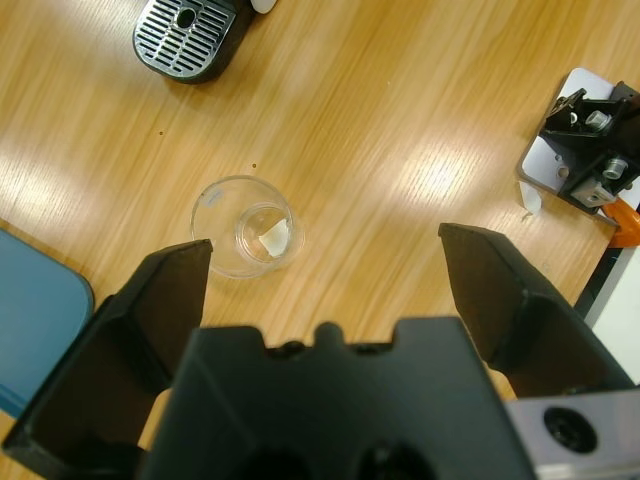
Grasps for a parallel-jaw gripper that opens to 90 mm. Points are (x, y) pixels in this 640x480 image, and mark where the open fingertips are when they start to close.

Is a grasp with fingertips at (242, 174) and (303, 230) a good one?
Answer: Yes

